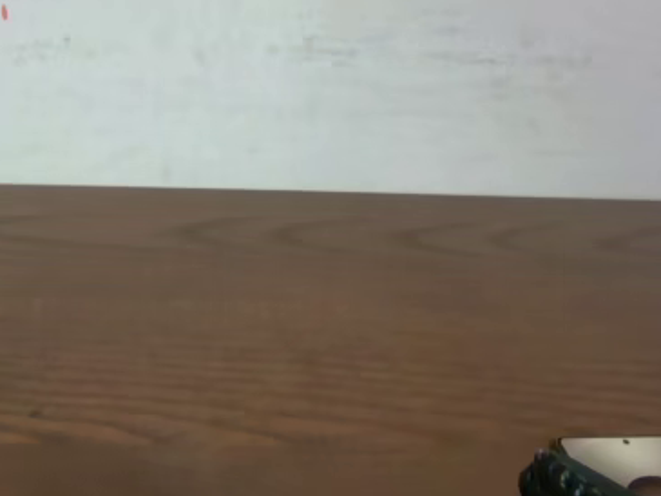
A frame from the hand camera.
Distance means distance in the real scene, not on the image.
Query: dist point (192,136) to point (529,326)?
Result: 35.2 cm
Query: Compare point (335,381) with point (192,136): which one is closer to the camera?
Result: point (335,381)
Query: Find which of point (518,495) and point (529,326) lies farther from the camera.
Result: point (529,326)
